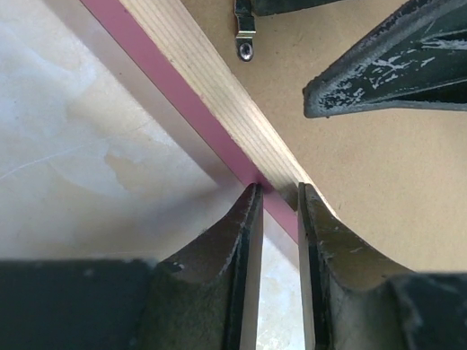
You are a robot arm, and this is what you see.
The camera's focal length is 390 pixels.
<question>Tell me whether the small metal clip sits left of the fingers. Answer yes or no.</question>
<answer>yes</answer>
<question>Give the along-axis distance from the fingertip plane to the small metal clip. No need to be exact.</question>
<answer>Still 5 centimeters.</answer>
